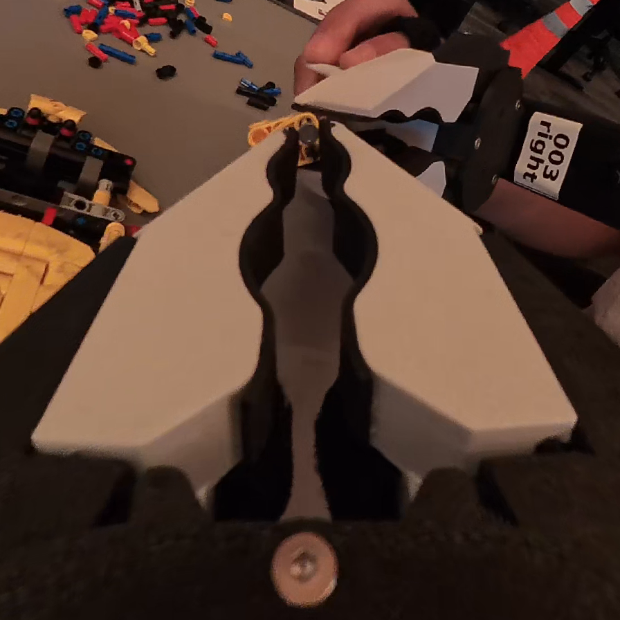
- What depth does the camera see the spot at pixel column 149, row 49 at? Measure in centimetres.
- 35.9 cm
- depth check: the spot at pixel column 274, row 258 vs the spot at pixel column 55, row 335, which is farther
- the spot at pixel column 274, row 258
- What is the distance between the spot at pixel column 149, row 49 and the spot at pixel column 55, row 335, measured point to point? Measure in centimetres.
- 34.4 cm
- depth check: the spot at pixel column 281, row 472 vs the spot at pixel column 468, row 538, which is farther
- the spot at pixel column 281, row 472
